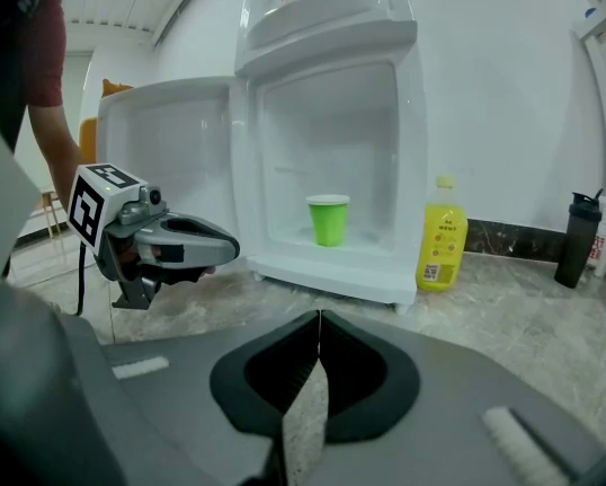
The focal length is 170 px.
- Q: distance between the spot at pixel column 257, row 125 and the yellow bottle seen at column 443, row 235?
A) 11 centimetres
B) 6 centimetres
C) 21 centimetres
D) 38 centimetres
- D
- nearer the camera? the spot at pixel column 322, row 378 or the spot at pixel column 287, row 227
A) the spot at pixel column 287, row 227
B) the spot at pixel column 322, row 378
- B
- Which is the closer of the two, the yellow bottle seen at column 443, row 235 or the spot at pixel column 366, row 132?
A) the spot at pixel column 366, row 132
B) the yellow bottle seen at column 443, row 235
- B
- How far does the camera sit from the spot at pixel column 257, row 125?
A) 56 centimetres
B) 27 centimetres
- B
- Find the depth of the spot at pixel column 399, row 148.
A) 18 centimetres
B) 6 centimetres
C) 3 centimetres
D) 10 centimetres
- A
